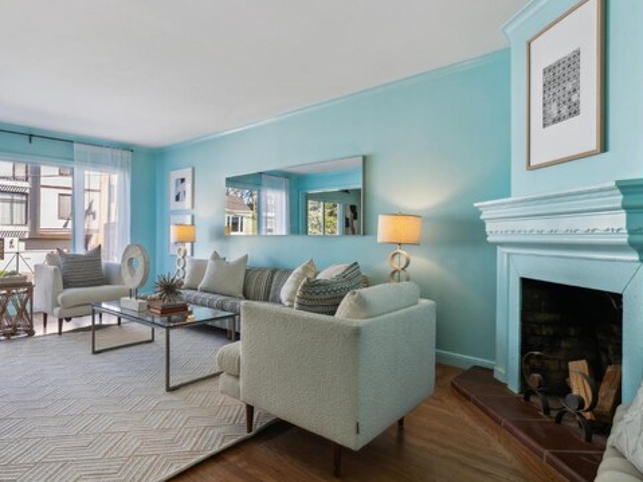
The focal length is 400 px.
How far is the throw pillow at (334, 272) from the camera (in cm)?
359.3
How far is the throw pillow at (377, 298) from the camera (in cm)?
186.2
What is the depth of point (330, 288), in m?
2.020
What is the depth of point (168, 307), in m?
3.148
